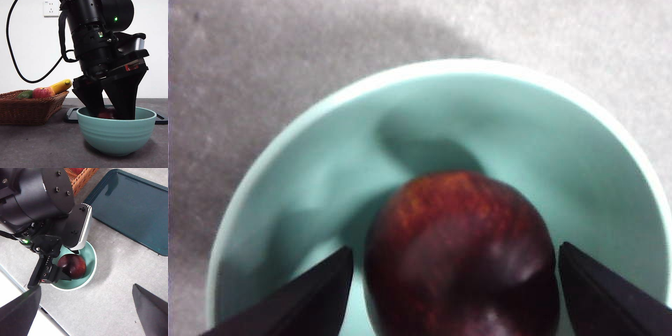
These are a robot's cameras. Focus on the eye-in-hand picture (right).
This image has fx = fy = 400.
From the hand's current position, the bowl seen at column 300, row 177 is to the left.
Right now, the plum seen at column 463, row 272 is 2.5 cm from the gripper tips.
